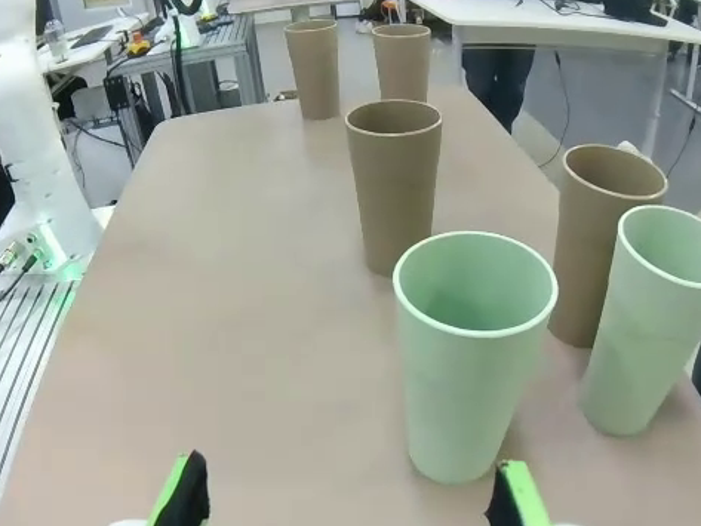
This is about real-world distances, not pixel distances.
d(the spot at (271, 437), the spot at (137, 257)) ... 326 mm
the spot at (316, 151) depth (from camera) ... 787 mm
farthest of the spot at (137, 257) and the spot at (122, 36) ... The spot at (122, 36)
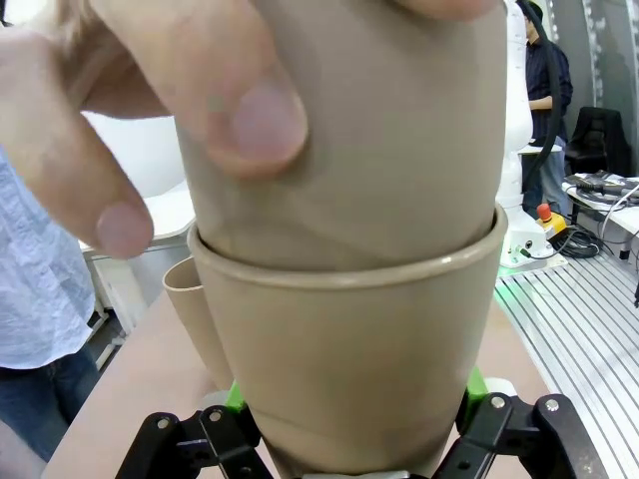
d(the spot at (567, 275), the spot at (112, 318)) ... 2748 mm
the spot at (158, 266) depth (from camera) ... 2010 mm
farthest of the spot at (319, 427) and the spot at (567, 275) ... The spot at (567, 275)
